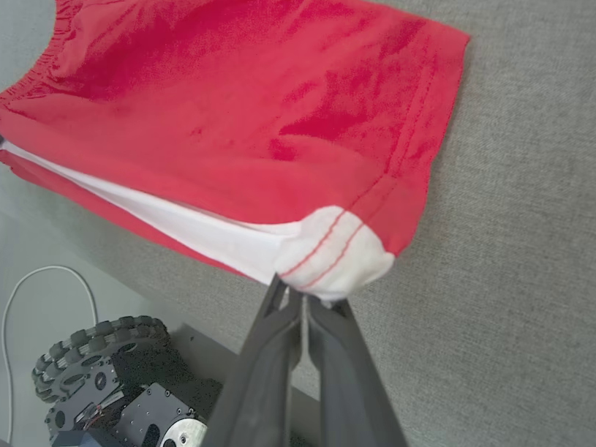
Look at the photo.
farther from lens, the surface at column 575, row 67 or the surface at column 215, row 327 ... The surface at column 215, row 327.
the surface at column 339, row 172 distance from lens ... 18cm.
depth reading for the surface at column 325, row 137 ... 20cm.
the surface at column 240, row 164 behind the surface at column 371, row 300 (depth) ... 3cm.
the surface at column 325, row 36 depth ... 21cm.
